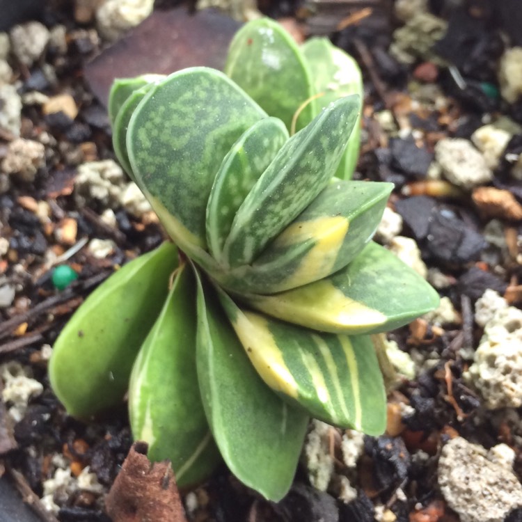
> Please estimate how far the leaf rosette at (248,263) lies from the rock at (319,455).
approx. 2.5 cm
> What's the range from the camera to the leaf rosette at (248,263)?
approx. 8.5 cm
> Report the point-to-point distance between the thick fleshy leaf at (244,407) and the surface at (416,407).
approx. 2.4 cm
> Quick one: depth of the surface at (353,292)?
approx. 8.6 cm
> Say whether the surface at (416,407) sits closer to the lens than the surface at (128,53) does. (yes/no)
yes
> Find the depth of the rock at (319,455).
approx. 9.9 cm
